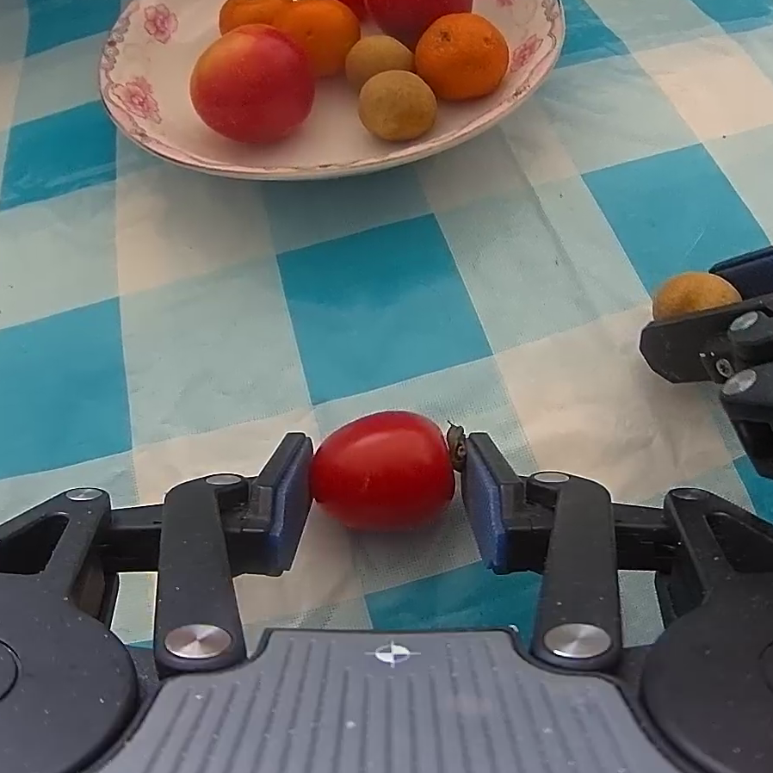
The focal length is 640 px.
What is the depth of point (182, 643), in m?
0.06
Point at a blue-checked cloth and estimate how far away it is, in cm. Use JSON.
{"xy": [32, 308], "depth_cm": 20.8}
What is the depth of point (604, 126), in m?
0.24
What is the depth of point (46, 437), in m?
0.18
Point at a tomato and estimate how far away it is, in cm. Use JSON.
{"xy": [381, 472], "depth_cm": 13.9}
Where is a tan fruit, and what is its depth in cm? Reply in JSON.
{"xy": [395, 99], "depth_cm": 21.3}
